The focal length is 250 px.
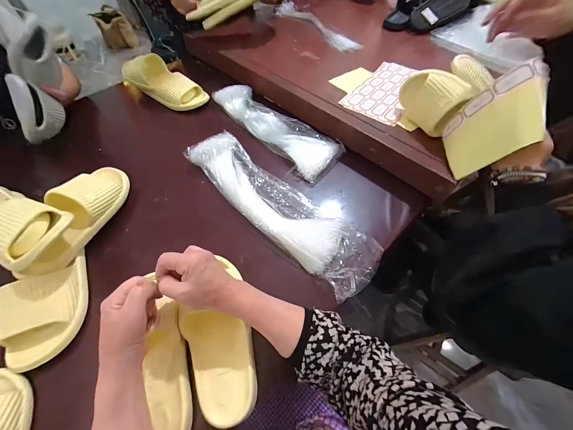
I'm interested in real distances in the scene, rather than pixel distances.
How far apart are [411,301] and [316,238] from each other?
3.188 feet

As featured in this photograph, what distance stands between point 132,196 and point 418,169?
2.052 ft

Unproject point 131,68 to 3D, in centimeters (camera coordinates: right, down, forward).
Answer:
(-46.4, -44.0, 75.1)

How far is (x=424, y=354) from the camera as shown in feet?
3.23

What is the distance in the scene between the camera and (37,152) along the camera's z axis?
0.67 m

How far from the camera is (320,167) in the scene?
1.947 ft

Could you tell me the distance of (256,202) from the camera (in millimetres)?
534

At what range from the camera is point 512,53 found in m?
0.76

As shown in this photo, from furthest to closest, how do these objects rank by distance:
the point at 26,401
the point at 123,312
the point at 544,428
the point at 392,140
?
1. the point at 544,428
2. the point at 392,140
3. the point at 26,401
4. the point at 123,312

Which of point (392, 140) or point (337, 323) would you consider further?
point (392, 140)

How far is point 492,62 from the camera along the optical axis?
79.9 cm

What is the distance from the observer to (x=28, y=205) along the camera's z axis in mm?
436

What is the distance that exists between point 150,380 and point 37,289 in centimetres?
24.2

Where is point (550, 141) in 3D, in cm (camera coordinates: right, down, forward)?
(44.1, -12.3, 41.9)

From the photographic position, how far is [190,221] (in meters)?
0.55

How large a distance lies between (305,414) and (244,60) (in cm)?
94.3

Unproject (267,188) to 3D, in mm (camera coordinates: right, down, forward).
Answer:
(-41, -59, 550)

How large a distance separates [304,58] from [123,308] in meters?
0.83

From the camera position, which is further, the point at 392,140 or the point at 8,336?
the point at 392,140

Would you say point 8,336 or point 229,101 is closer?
point 8,336

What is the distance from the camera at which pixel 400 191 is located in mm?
619

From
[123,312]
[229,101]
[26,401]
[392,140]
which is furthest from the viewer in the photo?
[229,101]

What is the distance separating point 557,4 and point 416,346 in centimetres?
106.6
